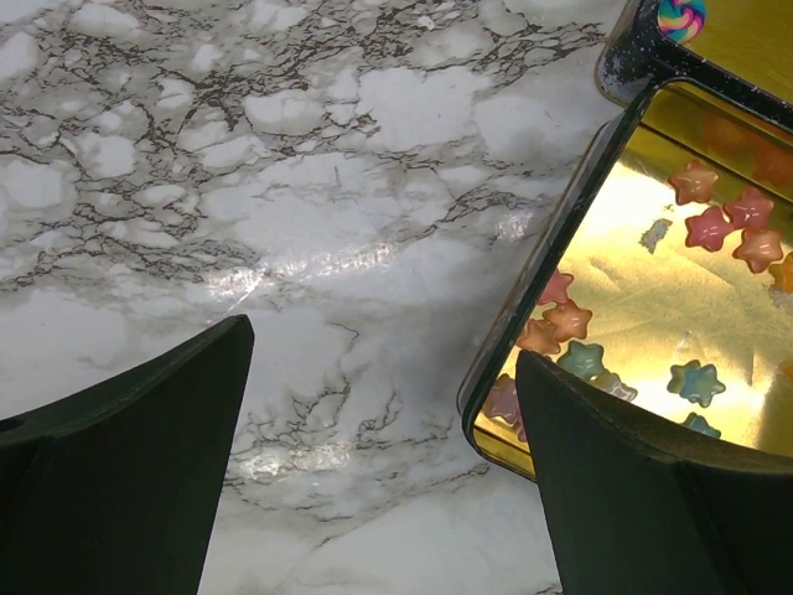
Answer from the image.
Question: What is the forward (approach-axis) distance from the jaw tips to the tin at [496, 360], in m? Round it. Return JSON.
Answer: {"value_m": 0.03}

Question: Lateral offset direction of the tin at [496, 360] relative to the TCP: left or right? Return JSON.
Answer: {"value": "right"}

